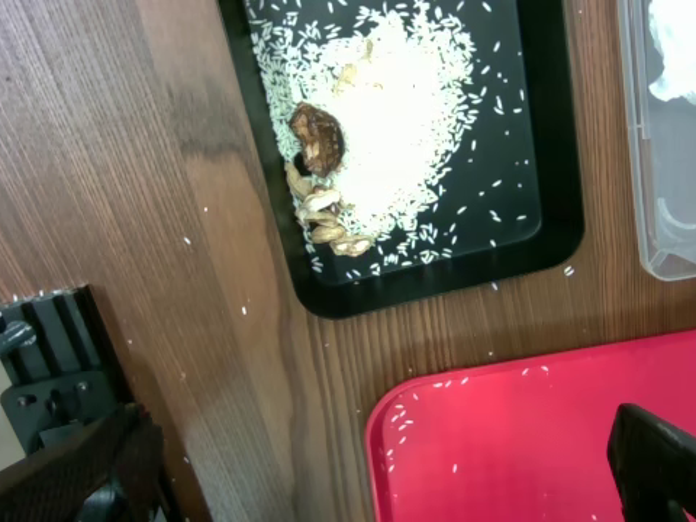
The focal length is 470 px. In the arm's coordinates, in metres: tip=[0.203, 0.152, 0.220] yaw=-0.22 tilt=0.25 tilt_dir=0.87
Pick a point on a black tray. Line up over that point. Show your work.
Black tray: pixel (537, 244)
Where the gripper would land: (343, 232)
Gap right in the image ~ 0.139 m
Gap up in the image ~ -0.010 m
Image right, in the arm's axes = (cos(yaw), sin(yaw)) = (cos(-0.22), sin(-0.22)) = (0.976, -0.218)
Image up, in the arm's axes = (-sin(yaw), cos(yaw)) = (0.218, 0.976)
Move = gap right * image right + gap up * image up = 0.139 * (0.976, -0.218) + (-0.010) * (0.218, 0.976) = (0.133, -0.040) m
Target = tip + move = (0.203, 0.152) + (0.133, -0.040) = (0.336, 0.112) m
Length of the move = sqrt(0.133**2 + (-0.040)**2) = 0.139 m
Lined up before the move (within 0.02 m)? 0.139 >= 0.02, so no
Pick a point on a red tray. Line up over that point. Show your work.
Red tray: pixel (486, 435)
Where the gripper would land: (343, 232)
Gap right in the image ~ 0.114 m
Gap up in the image ~ -0.168 m
Image right, in the arm's axes = (cos(yaw), sin(yaw)) = (cos(-0.22), sin(-0.22)) = (0.976, -0.218)
Image up, in the arm's axes = (-sin(yaw), cos(yaw)) = (0.218, 0.976)
Move = gap right * image right + gap up * image up = 0.114 * (0.976, -0.218) + (-0.168) * (0.218, 0.976) = (0.075, -0.189) m
Target = tip + move = (0.203, 0.152) + (0.075, -0.189) = (0.278, -0.037) m
Length of the move = sqrt(0.075**2 + (-0.189)**2) = 0.203 m
Lined up before the move (within 0.02 m)? 0.203 >= 0.02, so no
